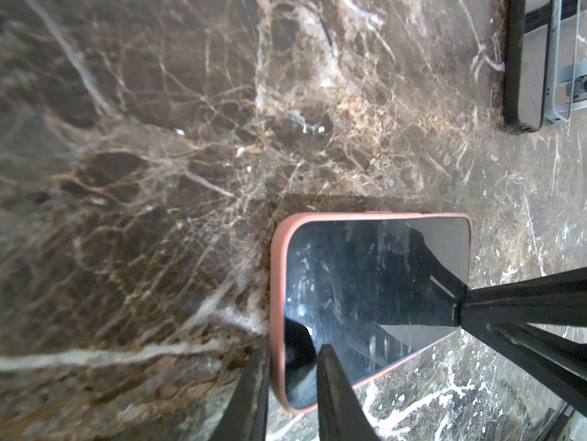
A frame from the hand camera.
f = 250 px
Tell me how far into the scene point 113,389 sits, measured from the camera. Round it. 3 inches
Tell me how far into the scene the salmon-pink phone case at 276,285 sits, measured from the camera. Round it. 4 inches
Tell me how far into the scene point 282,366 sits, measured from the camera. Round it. 4 inches
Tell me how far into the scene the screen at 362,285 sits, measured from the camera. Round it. 4 inches
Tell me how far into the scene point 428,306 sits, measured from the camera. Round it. 6 inches
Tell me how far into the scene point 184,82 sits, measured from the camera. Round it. 3 inches
